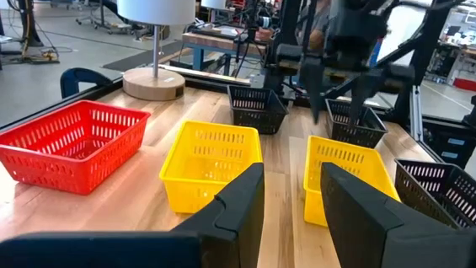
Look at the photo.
Would you need to slide right to line up with the yellow basket located at 216,150?
No
Estimate the straight-line distance from the gripper tips to the red basket located at 64,144.
I'd put it at 39.9 centimetres.
How much does the wrist need to advance for the fingertips to be even with the yellow basket located at 216,150?
About 28.6 centimetres, forward only.
